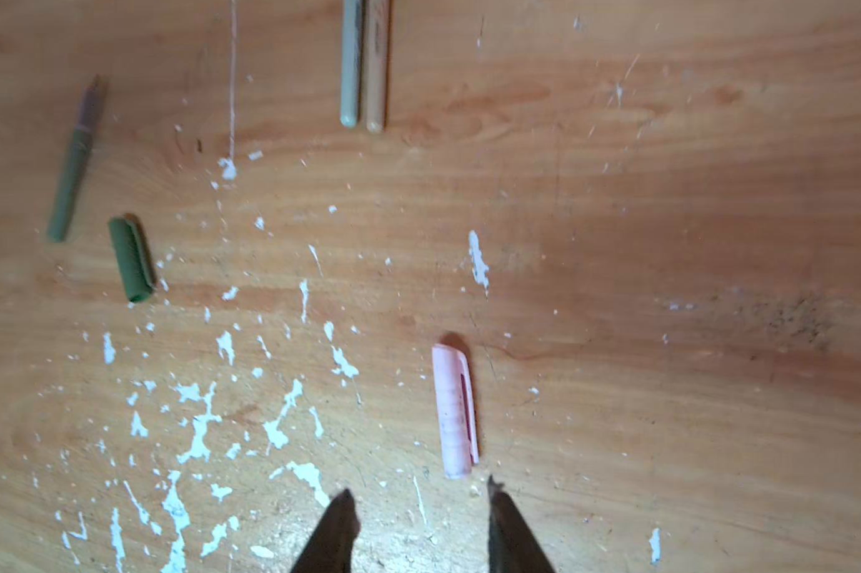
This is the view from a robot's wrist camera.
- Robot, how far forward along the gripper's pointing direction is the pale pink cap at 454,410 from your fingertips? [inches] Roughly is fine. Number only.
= 4
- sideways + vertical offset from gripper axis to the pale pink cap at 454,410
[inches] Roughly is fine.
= right by 1, down by 2
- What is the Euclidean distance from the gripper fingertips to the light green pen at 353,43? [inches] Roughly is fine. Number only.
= 10
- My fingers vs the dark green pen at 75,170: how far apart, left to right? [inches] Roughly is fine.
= left by 10
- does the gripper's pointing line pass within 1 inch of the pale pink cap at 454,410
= no
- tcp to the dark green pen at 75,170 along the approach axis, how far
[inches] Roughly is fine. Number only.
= 10
